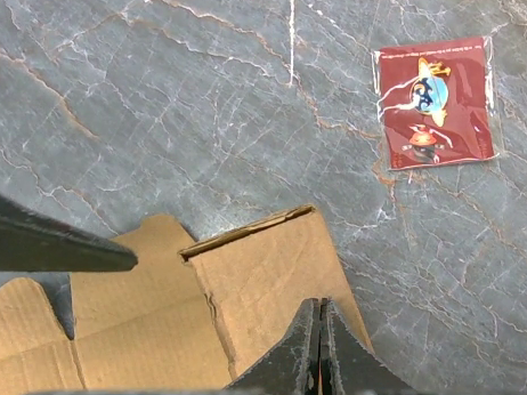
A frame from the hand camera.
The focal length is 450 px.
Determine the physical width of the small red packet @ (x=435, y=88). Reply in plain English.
In reality, the small red packet @ (x=435, y=88) is 6.7 cm wide.
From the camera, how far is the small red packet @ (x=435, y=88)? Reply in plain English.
The range from the camera to the small red packet @ (x=435, y=88) is 25.0 cm.
